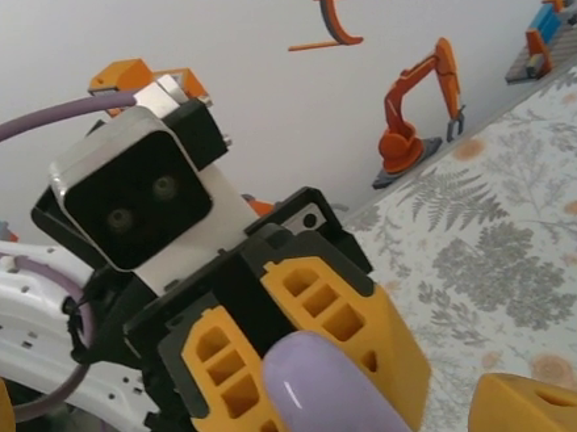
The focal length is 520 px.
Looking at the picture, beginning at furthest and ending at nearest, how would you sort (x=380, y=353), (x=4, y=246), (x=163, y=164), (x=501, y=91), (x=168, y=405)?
(x=501, y=91), (x=4, y=246), (x=168, y=405), (x=163, y=164), (x=380, y=353)

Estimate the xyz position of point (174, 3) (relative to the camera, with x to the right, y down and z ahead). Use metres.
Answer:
(-0.135, -0.252, 0.599)

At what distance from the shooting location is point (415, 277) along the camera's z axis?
610mm

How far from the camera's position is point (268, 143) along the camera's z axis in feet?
2.38

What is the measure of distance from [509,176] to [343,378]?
0.59 metres

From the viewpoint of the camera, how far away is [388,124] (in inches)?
30.37

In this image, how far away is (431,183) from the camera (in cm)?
70.4

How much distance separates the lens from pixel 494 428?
9.0 centimetres

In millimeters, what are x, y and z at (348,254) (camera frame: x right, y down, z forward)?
(24, 15, 213)

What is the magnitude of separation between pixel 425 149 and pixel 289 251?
26.66 inches

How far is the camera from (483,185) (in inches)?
25.76

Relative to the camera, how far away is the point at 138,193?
164 millimetres

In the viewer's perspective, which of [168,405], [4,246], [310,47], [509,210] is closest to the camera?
[168,405]

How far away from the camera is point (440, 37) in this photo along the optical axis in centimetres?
72.9

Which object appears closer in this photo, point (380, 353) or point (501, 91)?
point (380, 353)

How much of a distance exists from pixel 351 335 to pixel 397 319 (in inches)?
0.56

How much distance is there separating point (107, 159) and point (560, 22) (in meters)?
0.81

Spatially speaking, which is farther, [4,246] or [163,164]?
[4,246]

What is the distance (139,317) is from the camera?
0.19 m

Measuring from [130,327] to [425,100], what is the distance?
0.67 meters

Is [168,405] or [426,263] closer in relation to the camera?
[168,405]

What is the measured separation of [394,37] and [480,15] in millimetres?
127

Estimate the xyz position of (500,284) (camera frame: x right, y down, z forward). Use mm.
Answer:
(214, 70, 549)
